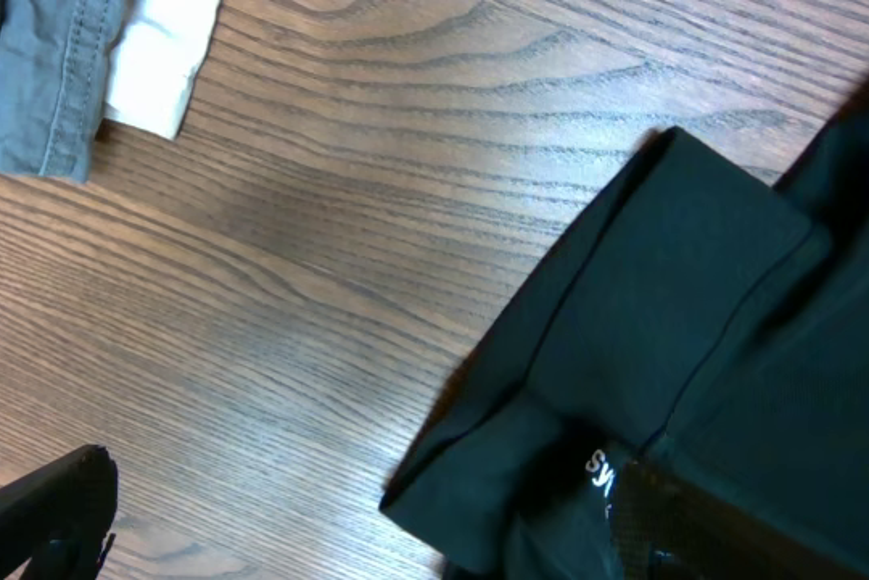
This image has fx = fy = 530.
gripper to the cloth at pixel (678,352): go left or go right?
right
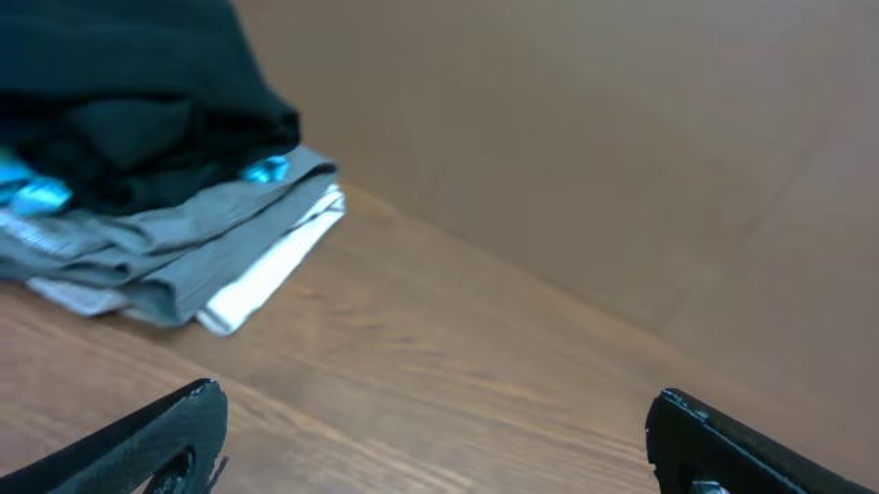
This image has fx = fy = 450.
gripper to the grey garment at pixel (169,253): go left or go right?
left
